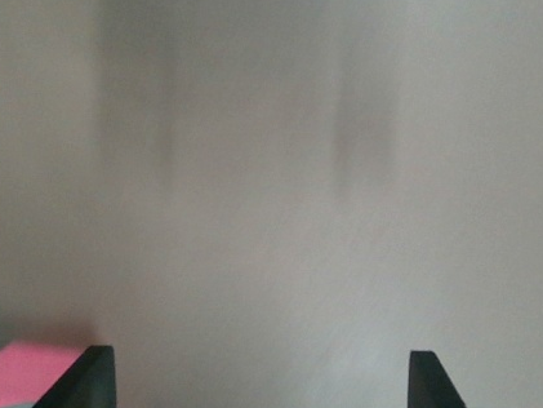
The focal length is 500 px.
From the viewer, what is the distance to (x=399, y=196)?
276mm

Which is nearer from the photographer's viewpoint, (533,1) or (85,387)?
(85,387)

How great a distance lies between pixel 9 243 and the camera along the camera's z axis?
0.982 feet

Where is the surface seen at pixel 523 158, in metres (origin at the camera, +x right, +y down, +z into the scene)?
(0.139, -0.025, 0.268)

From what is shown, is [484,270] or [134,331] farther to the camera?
[134,331]

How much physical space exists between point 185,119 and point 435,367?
19.5 centimetres

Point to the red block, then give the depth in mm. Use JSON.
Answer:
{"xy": [5, 394], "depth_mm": 257}

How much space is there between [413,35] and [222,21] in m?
0.105

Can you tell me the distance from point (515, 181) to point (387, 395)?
142mm

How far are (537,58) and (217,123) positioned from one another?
0.178m

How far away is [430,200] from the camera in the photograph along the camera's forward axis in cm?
27.5

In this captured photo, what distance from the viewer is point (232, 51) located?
0.901ft

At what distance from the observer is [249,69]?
0.903 feet

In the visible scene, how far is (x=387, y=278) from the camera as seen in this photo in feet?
0.925

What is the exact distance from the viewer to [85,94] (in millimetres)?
285

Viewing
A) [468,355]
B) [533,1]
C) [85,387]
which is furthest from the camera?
[468,355]

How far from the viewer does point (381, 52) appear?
10.55 inches

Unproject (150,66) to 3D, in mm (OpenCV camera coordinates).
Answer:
(-68, -77, 280)
